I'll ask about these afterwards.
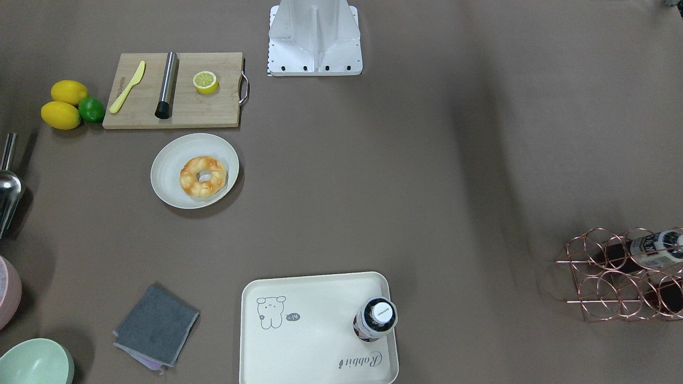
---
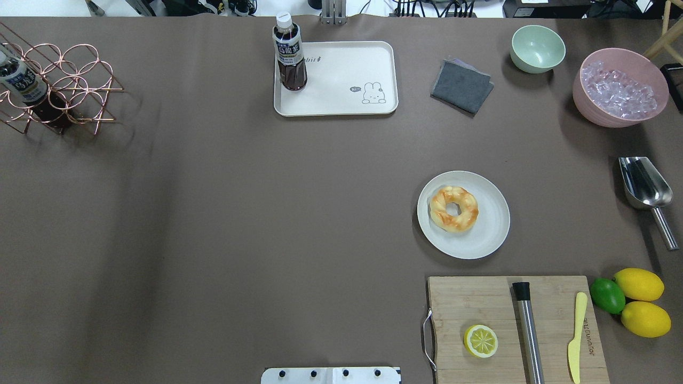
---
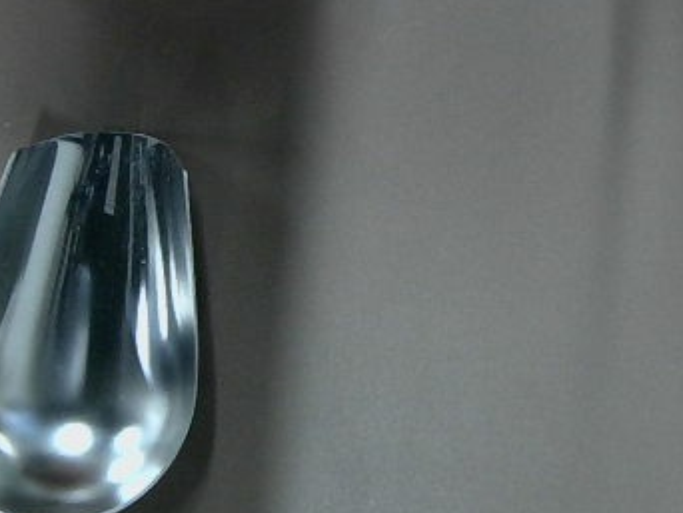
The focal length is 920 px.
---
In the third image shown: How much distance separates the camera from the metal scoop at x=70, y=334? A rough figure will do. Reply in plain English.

0.37 m, roughly.

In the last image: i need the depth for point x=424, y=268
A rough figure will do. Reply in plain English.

0.38 m from the camera.

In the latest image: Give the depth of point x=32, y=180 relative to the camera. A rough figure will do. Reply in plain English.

It's roughly 0.37 m from the lens.

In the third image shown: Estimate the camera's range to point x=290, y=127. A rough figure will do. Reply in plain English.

About 0.38 m from the camera.

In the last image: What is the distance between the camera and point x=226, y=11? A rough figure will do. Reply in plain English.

Its depth is about 0.37 m.

